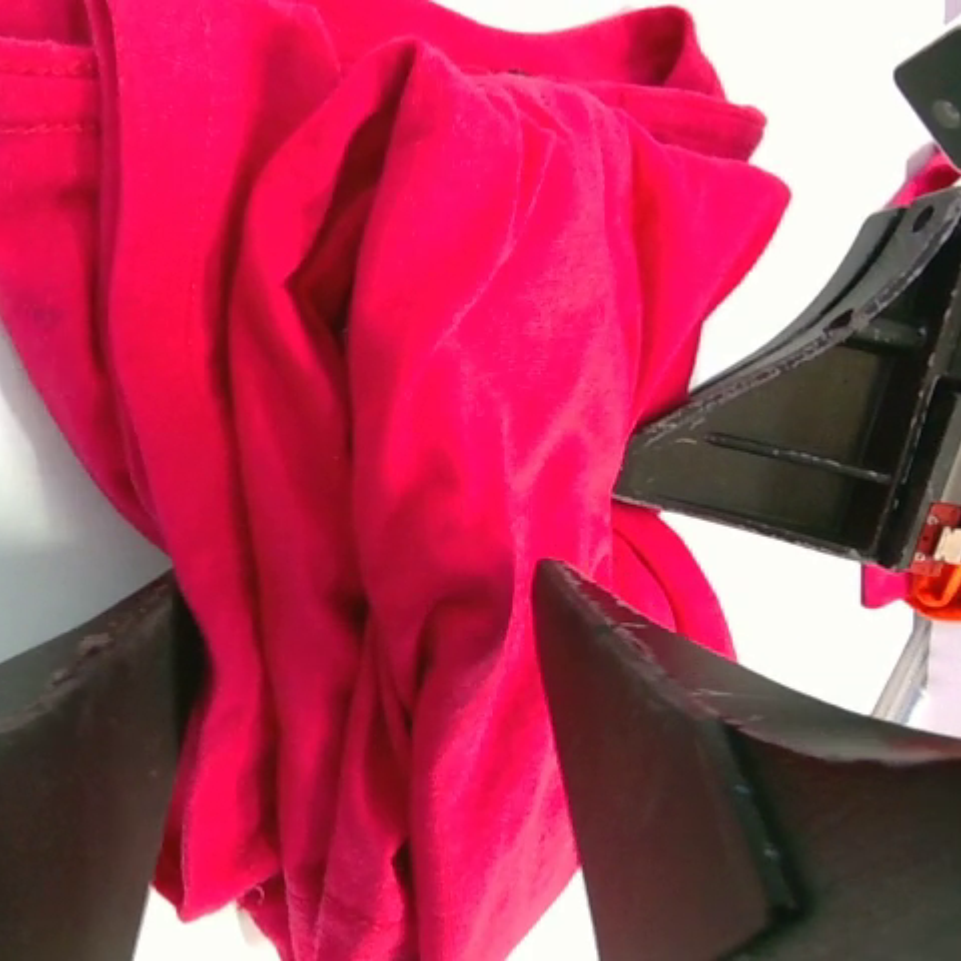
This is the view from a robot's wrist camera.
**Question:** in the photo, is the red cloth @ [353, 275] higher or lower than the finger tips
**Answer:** higher

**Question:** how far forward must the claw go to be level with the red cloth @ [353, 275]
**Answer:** about 3 centimeters

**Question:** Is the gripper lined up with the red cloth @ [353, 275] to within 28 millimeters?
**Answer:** no

